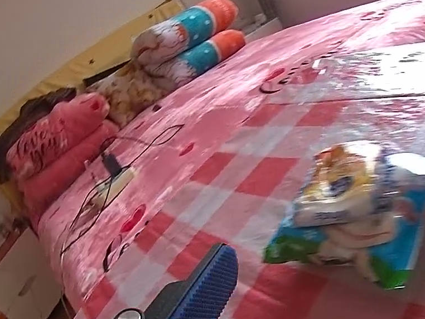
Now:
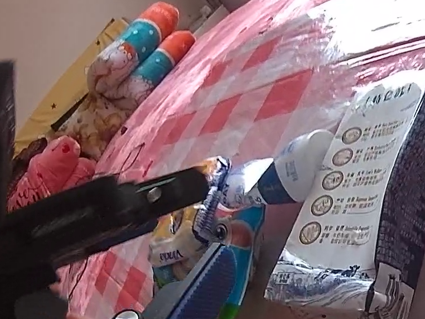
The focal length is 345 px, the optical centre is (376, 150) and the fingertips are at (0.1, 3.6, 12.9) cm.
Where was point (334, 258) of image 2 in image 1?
out of view
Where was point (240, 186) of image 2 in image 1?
[407, 168]
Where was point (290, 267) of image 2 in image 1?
out of view
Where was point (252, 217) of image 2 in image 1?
[417, 197]
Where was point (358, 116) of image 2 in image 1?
out of view
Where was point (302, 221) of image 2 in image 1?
out of view
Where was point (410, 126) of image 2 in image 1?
out of view
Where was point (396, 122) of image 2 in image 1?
out of view
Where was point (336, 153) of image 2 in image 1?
out of view
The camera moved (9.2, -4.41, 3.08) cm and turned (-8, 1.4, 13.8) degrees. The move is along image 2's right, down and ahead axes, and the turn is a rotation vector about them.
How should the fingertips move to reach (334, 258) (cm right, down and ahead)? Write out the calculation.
Match in image 1: out of view, so can't triangulate
Estimated depth ~ 12.8 cm
Right of the camera ~ -1.6 cm
Down from the camera ~ 4.2 cm
From the fingertips = (right, down, depth) - fingertips = (-1.6, 4.2, 12.8) - (0.1, 3.6, 12.9) = (-1.7, 0.6, -0.1) cm
Is that point where the fingertips would close? yes
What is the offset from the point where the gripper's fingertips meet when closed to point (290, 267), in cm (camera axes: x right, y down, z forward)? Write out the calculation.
Match in image 1: out of view, so can't triangulate
Estimated depth ~ 13.3 cm
Right of the camera ~ -3.5 cm
Down from the camera ~ 4.8 cm
From the fingertips = (right, down, depth) - fingertips = (-3.5, 4.8, 13.3) - (0.1, 3.6, 12.9) = (-3.6, 1.2, 0.4) cm
Is that point where the fingertips would close? maybe
